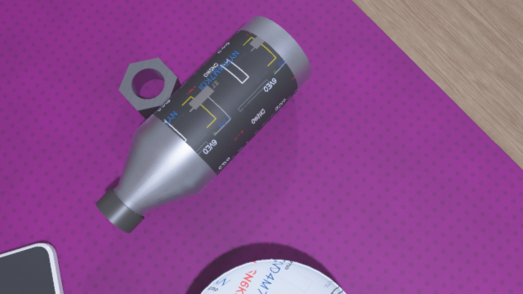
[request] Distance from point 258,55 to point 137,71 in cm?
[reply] 10.0
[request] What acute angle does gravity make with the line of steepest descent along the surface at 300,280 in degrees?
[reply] 50
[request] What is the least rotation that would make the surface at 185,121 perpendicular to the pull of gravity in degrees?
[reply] 3
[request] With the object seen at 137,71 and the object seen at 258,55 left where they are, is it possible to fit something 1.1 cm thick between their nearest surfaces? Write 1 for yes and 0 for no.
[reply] 0
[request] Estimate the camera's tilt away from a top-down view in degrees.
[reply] 14
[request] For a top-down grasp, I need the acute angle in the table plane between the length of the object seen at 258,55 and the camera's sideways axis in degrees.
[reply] 48
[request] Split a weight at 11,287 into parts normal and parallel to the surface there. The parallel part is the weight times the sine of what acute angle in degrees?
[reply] 0
